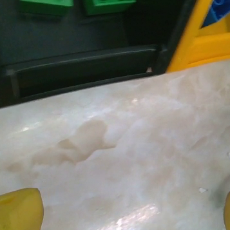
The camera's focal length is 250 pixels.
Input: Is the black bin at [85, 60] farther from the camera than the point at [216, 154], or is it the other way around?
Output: the point at [216, 154]
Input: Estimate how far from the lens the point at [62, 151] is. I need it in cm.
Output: roughly 18.8 centimetres
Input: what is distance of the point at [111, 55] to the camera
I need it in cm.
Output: roughly 15.5 centimetres
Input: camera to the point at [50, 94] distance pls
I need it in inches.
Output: roughly 6.0 inches
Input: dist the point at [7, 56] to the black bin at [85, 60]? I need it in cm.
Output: roughly 5.8 centimetres
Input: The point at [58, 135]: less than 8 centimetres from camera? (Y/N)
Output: N
